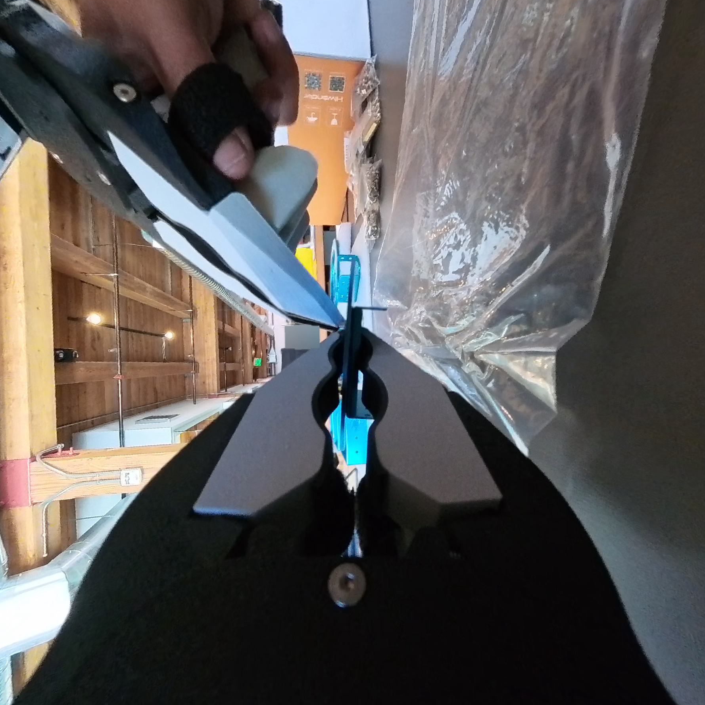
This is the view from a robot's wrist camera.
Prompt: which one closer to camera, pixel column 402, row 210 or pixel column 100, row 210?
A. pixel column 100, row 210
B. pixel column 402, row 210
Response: B

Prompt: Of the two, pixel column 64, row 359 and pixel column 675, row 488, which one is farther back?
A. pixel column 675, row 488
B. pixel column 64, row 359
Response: B

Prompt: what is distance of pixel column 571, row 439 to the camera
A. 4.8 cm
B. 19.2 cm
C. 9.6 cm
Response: C

